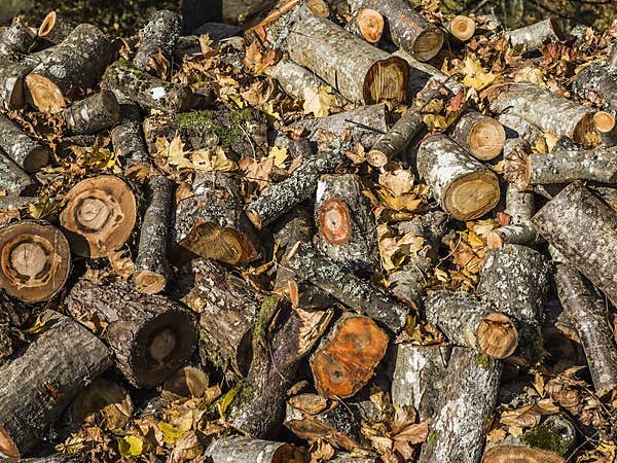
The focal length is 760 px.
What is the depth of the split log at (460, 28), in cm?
764.5
